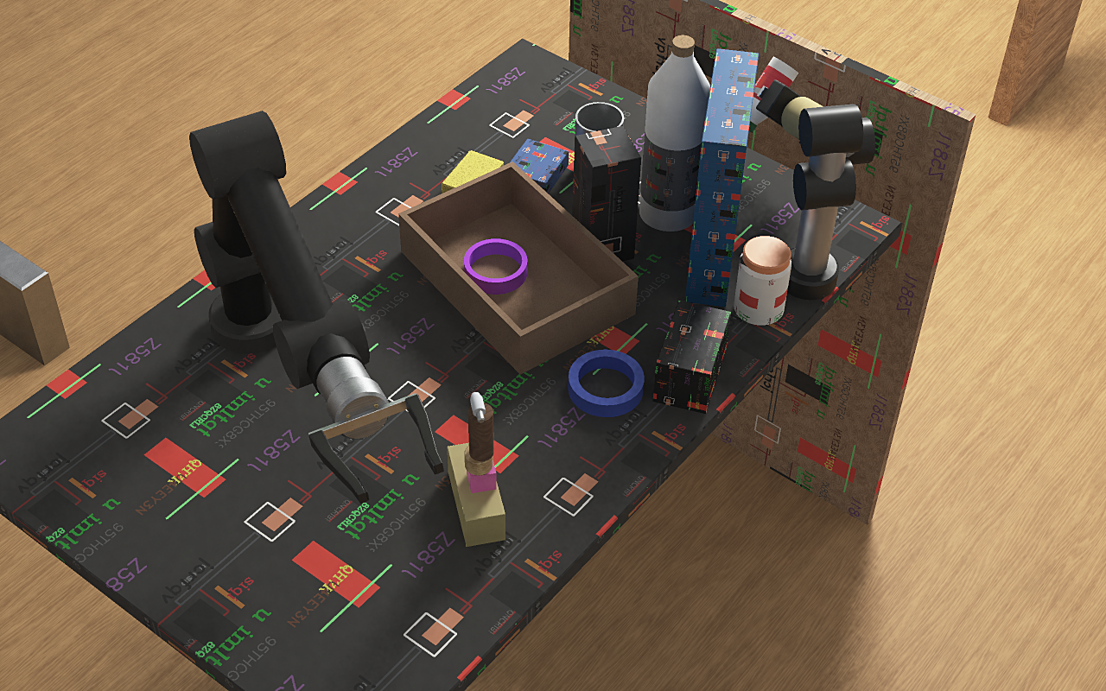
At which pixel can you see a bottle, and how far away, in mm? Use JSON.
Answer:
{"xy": [673, 139], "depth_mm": 2306}

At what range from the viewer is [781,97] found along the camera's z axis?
2381 mm

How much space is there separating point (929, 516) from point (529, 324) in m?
1.235

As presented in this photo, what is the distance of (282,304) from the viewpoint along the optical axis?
1.953m

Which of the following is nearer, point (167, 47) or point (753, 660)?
point (753, 660)

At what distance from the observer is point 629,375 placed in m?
2.222

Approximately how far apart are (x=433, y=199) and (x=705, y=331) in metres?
0.459

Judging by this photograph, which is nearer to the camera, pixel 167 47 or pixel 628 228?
pixel 628 228

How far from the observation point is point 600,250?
229.9 centimetres

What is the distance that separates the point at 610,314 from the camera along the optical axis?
89.51 inches

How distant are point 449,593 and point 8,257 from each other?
1.732 metres

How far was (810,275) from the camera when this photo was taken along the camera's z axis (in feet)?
7.614

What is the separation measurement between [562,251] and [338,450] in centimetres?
48.0

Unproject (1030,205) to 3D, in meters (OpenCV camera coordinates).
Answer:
(1.117, -0.329, 3.828)

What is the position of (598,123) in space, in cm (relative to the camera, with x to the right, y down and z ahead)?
(6.9, -33.9, 249.4)

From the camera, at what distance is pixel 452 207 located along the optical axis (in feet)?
7.837

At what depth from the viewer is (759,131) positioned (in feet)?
9.000

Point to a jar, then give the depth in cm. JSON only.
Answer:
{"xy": [763, 281], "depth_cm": 223.1}

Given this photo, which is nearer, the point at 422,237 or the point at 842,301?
the point at 422,237
